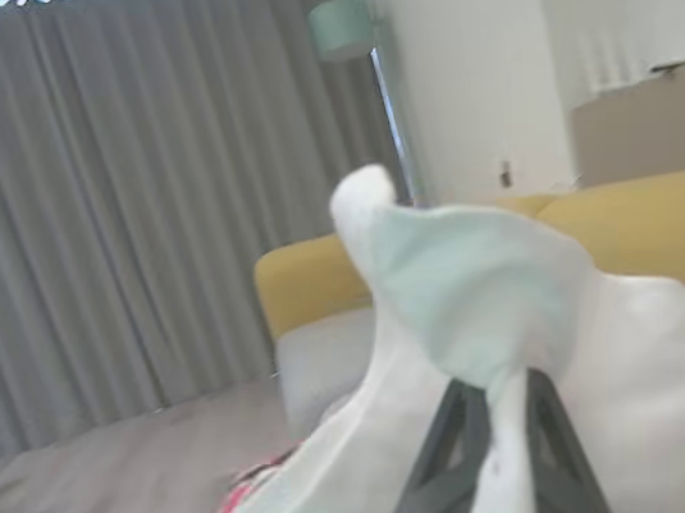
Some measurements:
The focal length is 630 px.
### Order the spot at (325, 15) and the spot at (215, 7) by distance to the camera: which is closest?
The spot at (325, 15)

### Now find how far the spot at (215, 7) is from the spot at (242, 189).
About 0.91m

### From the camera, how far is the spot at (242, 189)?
About 3.54m

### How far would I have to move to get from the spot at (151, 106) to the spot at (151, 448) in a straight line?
About 1.69m

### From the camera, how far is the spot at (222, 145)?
About 3.52m

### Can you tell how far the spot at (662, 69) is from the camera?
About 1.30m

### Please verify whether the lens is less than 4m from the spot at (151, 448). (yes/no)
Yes

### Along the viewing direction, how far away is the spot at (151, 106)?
About 3.48m

